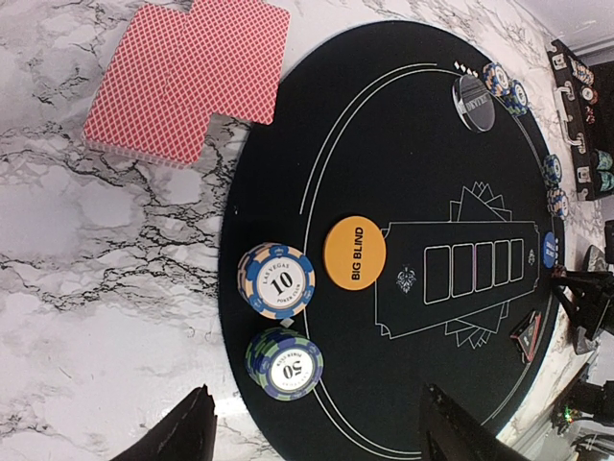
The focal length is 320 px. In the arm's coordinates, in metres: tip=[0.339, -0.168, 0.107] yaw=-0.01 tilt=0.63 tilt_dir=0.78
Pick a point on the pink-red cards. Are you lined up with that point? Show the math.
Pink-red cards: pixel (187, 77)
Going straight down, the gripper lands at: (239, 329)
Offset right in the picture: about -0.032 m
Offset up in the picture: about 0.141 m
Picture right, in the arm's axes = (cos(yaw), sin(yaw)) = (cos(-0.01), sin(-0.01)) = (1.000, -0.010)
Picture up, in the arm's axes = (-sin(yaw), cos(yaw)) = (0.010, 1.000)
Move = offset right * picture right + offset up * picture up = -0.032 * (1.000, -0.010) + 0.141 * (0.010, 1.000) = (-0.031, 0.141) m
Target = tip + move = (0.339, -0.168) + (-0.031, 0.141) = (0.308, -0.027) m
Length of the move = sqrt((-0.031)^2 + 0.141^2) = 0.144 m
Lined up (within 0.02 m)? 0.144 >= 0.02, so no
